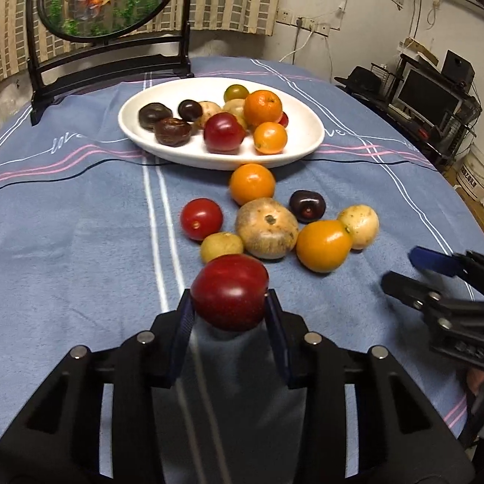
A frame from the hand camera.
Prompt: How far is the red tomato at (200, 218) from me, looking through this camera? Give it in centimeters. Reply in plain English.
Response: From the lens, the red tomato at (200, 218) is about 15.3 centimeters away.

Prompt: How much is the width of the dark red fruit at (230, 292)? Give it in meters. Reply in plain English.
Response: The real width of the dark red fruit at (230, 292) is roughly 0.036 meters.

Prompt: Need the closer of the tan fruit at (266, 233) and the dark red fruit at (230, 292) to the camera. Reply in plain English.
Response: Comparing the tan fruit at (266, 233) with the dark red fruit at (230, 292), the nearer to the camera is the dark red fruit.

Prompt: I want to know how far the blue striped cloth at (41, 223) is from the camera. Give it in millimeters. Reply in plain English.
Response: In camera coordinates, the blue striped cloth at (41, 223) has a depth of 158 millimeters.

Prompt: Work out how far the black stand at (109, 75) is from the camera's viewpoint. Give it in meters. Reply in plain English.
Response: The black stand at (109, 75) sits 0.352 meters from the camera.

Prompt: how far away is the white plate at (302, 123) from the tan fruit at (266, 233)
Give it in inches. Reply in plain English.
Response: Taking depth into account, the tan fruit at (266, 233) and the white plate at (302, 123) are 8.5 inches apart.

